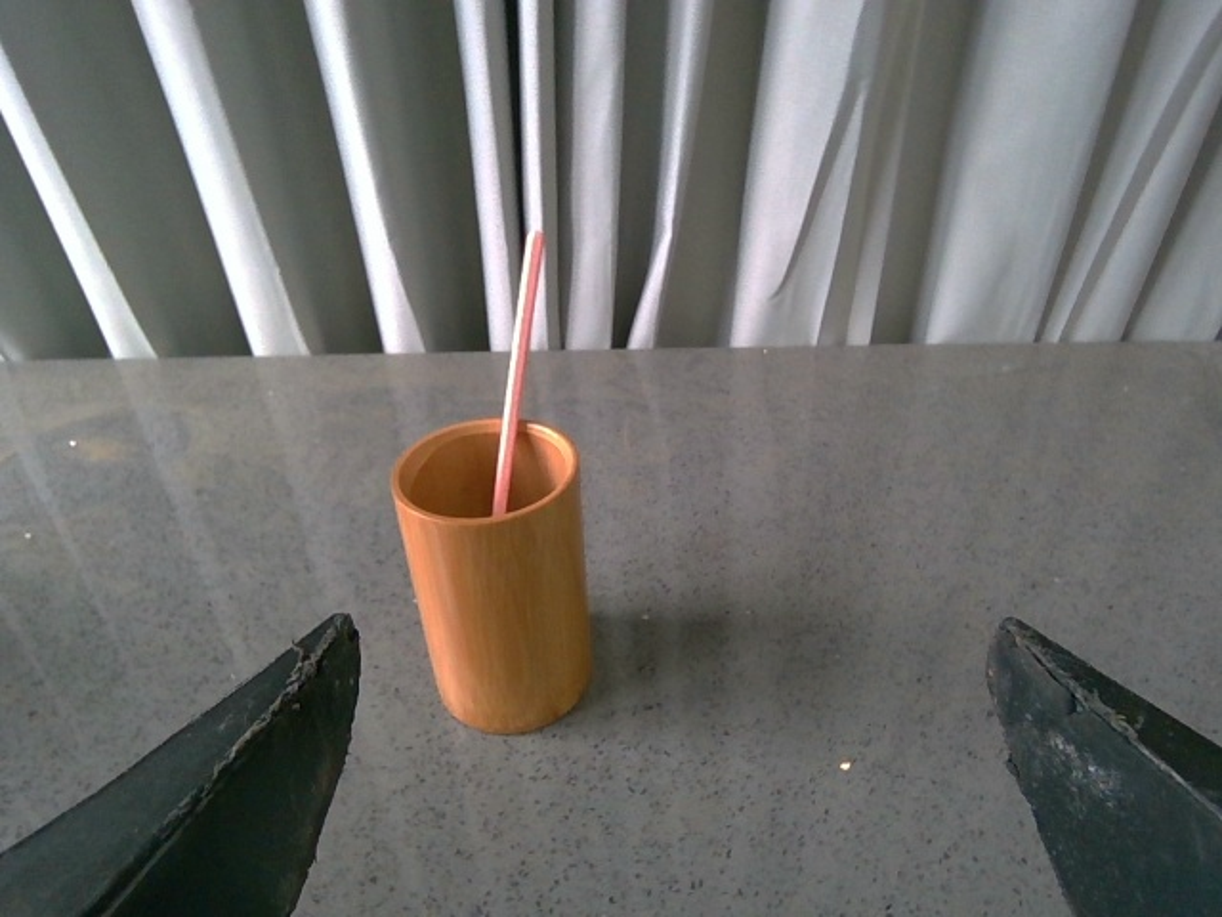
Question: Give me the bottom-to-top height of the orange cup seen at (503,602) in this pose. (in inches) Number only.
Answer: 5.1

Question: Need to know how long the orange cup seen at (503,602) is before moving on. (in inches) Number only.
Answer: 5.8

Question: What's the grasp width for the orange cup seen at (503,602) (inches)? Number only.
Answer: 2.9

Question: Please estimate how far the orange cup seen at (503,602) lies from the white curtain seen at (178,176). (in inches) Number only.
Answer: 22.9

